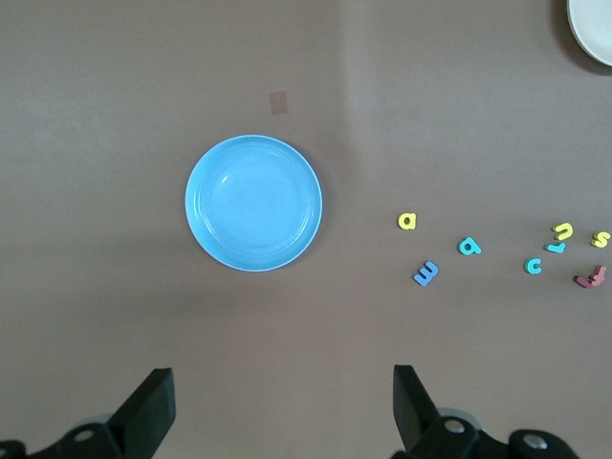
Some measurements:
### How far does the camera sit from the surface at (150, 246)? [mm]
~570 mm

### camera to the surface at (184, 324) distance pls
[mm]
~592 mm

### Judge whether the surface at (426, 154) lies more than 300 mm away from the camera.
yes

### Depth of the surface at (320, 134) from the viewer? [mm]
~543 mm

